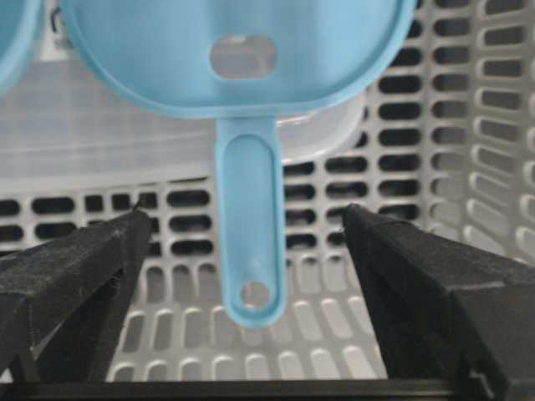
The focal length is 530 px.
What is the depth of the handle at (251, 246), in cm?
20.7
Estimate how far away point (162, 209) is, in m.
0.29
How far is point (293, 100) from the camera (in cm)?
19.3
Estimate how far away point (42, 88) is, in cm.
19.6
